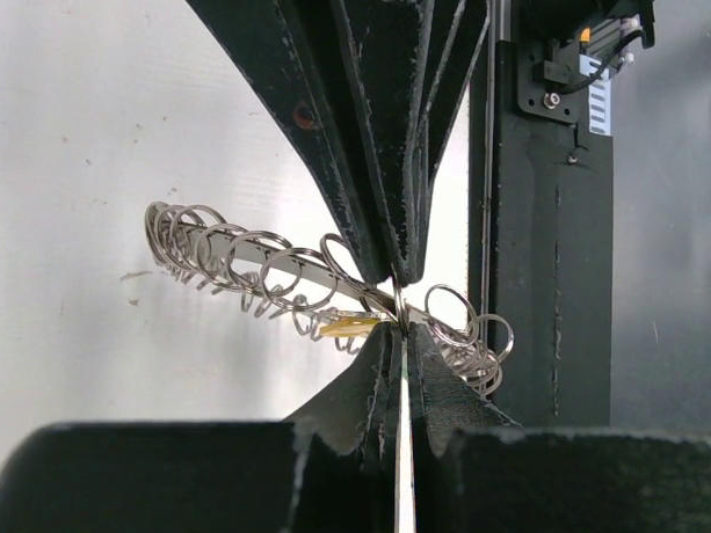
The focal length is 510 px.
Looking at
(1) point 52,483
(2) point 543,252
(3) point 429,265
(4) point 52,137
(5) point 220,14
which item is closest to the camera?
(1) point 52,483

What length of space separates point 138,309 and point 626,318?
406mm

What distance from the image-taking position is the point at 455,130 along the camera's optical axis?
39.5cm

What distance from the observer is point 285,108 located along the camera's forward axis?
10.6cm

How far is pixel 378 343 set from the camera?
121 mm

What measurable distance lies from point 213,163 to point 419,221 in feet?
0.783

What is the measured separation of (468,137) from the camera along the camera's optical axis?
402 mm

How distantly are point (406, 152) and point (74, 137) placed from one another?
0.272 metres

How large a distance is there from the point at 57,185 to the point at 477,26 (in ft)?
0.877

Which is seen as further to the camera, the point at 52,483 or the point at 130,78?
the point at 130,78

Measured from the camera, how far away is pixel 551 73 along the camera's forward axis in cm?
41.5

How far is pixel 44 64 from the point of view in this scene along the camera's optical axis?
0.308 metres

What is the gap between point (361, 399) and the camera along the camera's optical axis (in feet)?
0.288

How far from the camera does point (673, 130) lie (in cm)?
48.3

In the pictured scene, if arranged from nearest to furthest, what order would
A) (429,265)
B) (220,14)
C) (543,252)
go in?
(220,14) < (429,265) < (543,252)

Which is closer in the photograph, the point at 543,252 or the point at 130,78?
the point at 130,78

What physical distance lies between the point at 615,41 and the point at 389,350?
1.590ft

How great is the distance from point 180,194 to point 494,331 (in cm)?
25.3

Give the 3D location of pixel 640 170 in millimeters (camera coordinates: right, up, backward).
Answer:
(279, 94, -464)

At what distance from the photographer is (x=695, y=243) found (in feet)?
1.591

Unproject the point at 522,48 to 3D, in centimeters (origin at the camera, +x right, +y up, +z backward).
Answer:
(14.3, 18.7, -41.7)

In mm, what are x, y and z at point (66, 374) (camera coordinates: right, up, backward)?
(-162, -61, -301)

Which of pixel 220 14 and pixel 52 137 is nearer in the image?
pixel 220 14
